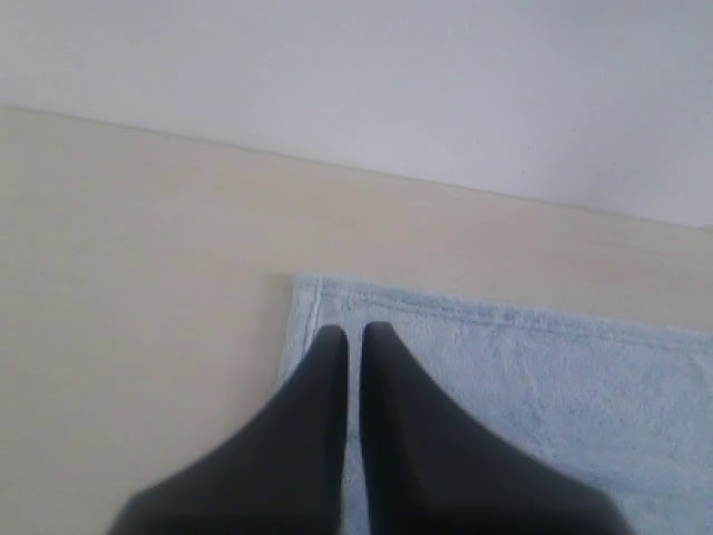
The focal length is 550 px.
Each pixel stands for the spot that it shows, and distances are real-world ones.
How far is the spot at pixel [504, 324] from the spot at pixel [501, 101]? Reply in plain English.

It comes to 21.6 centimeters.

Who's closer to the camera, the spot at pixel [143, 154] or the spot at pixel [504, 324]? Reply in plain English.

I'd say the spot at pixel [504, 324].

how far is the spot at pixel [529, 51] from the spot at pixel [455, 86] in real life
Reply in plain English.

They're about 7.2 centimeters apart.

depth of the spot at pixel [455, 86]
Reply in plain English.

That's 52.9 centimeters.

